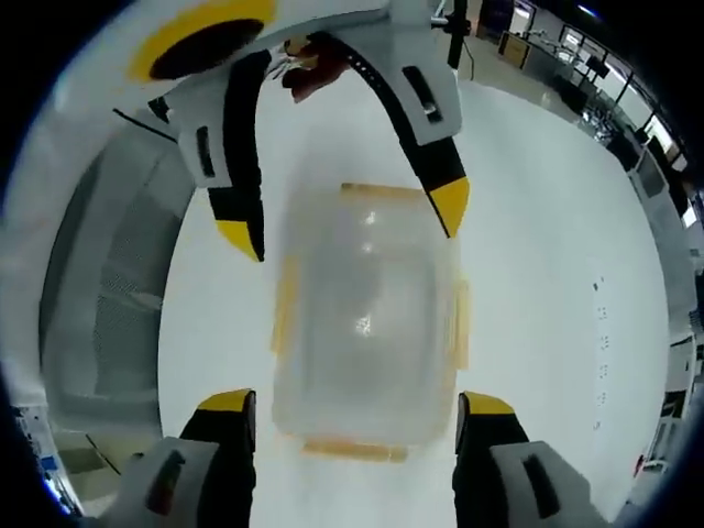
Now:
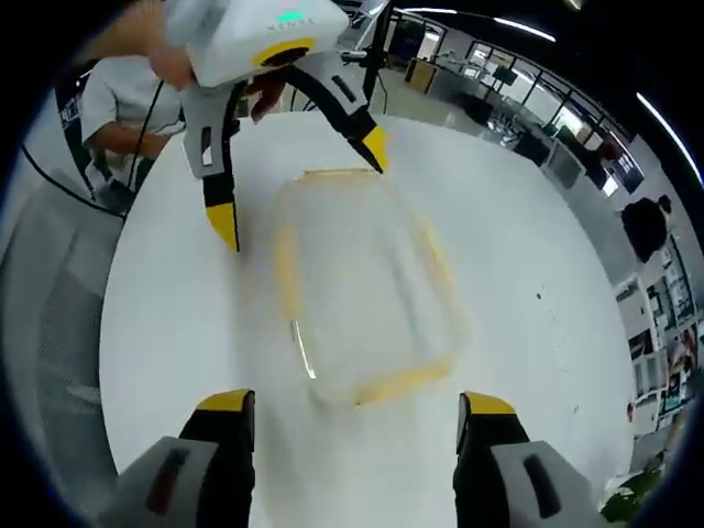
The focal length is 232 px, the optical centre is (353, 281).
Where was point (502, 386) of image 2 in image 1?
[535, 358]
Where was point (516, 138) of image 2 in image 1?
[609, 135]
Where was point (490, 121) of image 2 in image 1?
[584, 111]
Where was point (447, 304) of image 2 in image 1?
[502, 258]
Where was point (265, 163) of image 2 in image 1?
[352, 109]
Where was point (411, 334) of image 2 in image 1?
[463, 275]
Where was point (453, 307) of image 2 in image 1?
[508, 263]
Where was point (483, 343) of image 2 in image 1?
[528, 308]
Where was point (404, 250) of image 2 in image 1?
[471, 200]
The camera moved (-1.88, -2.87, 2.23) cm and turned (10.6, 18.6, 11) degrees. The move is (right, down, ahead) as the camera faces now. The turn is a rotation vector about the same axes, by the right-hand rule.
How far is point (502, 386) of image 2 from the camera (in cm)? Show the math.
In image 1: (535, 358)
Lens distortion: too large to triangulate
Depth ≈ 19.7 cm
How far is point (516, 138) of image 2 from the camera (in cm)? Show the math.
In image 1: (609, 135)
Lens distortion: too large to triangulate
Depth ≈ 235.6 cm
